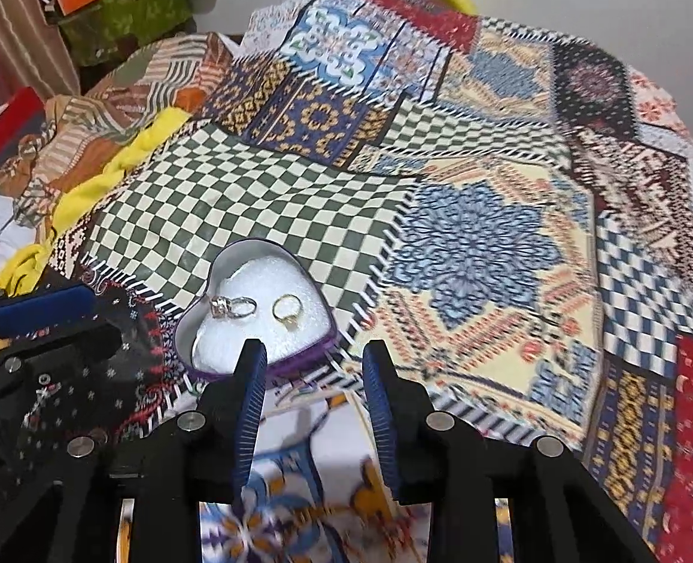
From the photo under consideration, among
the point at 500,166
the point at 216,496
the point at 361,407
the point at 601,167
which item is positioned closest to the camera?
the point at 216,496

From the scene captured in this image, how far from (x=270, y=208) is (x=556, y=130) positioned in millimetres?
361

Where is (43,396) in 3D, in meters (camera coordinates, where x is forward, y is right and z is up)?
(0.201, -0.225, -0.093)

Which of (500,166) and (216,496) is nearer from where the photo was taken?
(216,496)

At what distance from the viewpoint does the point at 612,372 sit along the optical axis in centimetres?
20.1

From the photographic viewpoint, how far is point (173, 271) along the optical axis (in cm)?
27.1

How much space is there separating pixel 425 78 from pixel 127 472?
498mm

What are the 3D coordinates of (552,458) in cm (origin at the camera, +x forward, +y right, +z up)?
(6.6, 4.6, -3.9)

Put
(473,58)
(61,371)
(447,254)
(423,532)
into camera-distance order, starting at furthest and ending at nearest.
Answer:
(473,58), (447,254), (423,532), (61,371)

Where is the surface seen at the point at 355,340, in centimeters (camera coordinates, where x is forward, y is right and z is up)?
(23.3, 0.6, -3.7)

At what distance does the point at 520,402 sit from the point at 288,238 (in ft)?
0.647

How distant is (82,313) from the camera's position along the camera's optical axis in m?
0.135

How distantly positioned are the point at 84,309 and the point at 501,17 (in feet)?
4.351

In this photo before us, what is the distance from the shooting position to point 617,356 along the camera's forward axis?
20.8 centimetres

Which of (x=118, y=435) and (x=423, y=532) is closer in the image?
(x=423, y=532)

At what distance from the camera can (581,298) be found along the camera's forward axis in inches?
8.78

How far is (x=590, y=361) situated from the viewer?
198 millimetres

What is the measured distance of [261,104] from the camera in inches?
14.27

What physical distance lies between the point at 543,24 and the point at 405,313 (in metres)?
1.218

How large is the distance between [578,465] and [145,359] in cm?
25.6

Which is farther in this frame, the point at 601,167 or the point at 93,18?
the point at 93,18

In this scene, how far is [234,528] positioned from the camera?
144 mm

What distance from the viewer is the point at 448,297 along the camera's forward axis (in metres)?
0.239
